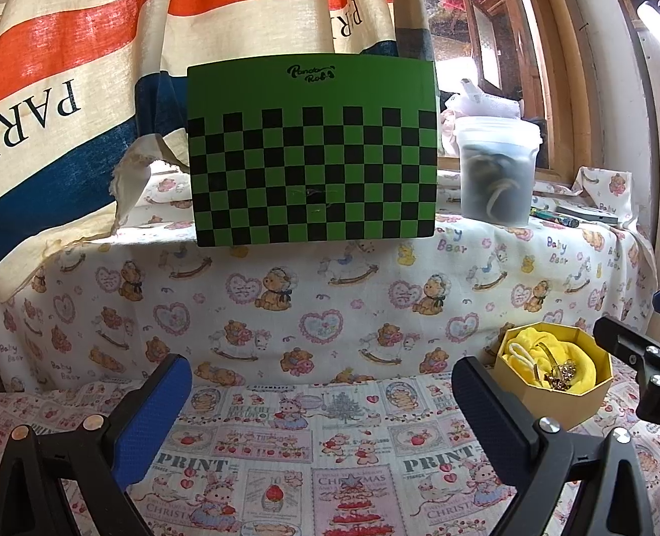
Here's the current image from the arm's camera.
**Question:** In this picture, how far from the camera is point column 441, row 403? Use cm. Just the number.
**Answer:** 23.8

**Question:** In terms of distance to the camera, which is greater: point column 145, row 437 or point column 516, row 272?
**Answer:** point column 516, row 272

**Question:** Estimate the true distance between point column 301, row 116 and point column 145, row 437. Use cm. Just the number.
**Answer:** 19.1

